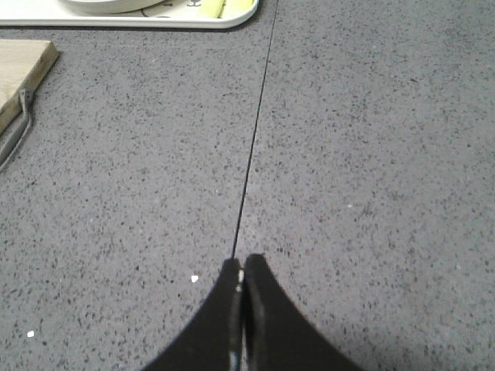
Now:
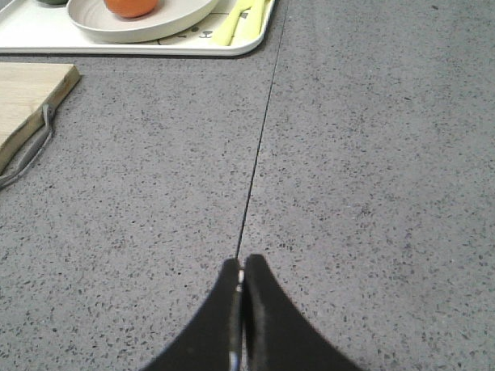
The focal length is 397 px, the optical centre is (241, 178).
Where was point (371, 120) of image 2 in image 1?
[374, 105]
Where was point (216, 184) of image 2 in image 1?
[209, 181]
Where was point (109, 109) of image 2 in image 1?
[92, 92]
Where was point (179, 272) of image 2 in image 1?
[171, 280]
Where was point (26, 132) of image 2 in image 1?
[3, 121]
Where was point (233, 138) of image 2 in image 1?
[226, 127]
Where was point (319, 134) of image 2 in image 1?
[319, 122]
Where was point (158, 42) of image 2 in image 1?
[143, 12]
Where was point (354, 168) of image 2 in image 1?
[356, 162]
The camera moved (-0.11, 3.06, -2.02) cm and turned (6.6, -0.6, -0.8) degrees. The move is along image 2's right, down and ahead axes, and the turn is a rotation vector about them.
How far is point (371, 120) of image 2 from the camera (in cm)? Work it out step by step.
In image 1: (374, 105)
Lens distortion: small
Without the rotation = (374, 105) rotated by (-6.6, 0.6, 0.8) degrees = (377, 153)
Parallax in y = 153 - 120 = 33 px
Pixels from centre = 153 - 178 = -25 px
Depth = (focal length * move down - pixels from centre * move ahead) / parallax = (397 * 3.06 - (-25) * (-2.02)) / 33 = (1214.82 - 50.5) / 33 = 1164.32 / 33 = 35.3 cm
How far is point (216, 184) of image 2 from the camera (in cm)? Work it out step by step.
In image 1: (209, 181)
Lens distortion: small
Without the rotation = (209, 181) rotated by (-6.6, 0.6, 0.8) degrees = (213, 227)
Parallax in y = 227 - 184 = 43 px
Pixels from centre = 227 - 178 = 49 px
Depth = (focal length * move down - pixels from centre * move ahead) / parallax = (397 * 3.06 - 49 * (-2.02)) / 43 = (1214.82 - (-98.98)) / 43 = 1313.8 / 43 = 30.6 cm
